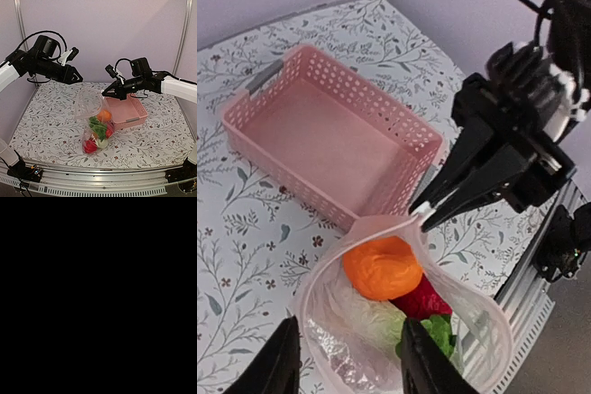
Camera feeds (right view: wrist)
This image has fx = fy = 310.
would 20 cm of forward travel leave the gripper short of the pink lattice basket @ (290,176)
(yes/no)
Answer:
Yes.
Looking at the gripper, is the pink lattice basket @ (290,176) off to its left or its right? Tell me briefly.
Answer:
Measured against the claw, the pink lattice basket @ (290,176) lies left.
